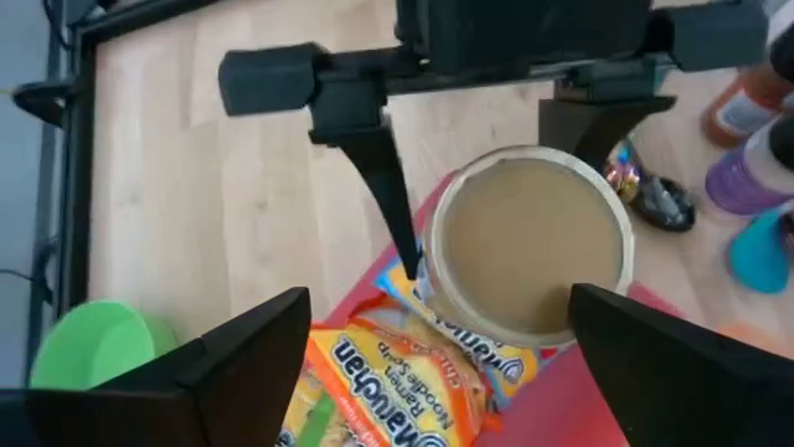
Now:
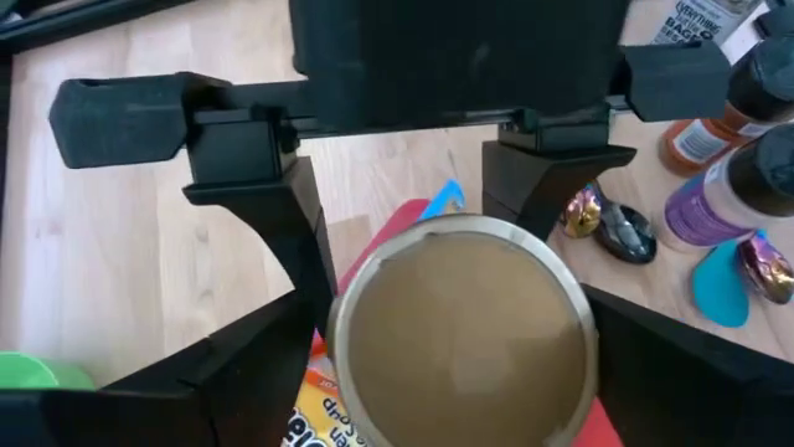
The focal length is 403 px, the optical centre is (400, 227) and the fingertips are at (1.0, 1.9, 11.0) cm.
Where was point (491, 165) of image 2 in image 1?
[547, 119]
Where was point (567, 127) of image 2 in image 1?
[617, 80]
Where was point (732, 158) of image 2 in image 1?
[774, 124]
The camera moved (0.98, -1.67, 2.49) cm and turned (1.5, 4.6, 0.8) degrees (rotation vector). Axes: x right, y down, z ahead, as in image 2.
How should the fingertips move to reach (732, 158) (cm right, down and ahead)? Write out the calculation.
Match in image 1: (774, 124)
Lens distortion: small
Corrected for the turn = (774, 124) rotated by (-1.5, -4.6, -0.8) degrees = (715, 137)
Disparity in y = 137 - 158 = -21 px
Pixels from centre = 137 - 227 = -90 px
Depth = (focal length * move down - pixels from centre * move ahead) / disparity = (403 * (-1.67) - (-90) * 2.49) / (-21) = (-673.01 - (-224.1)) / (-21) = -448.91 / (-21) = 21.4 cm
Right of the camera ≈ 17.9 cm
Down from the camera ≈ -3.7 cm
From the fingertips = (right, down, depth) - fingertips = (17.9, -3.7, 21.4) - (1.0, 1.9, 11.0) = (16.9, -5.6, 10.4) cm
Is that point where the fingertips would close? no
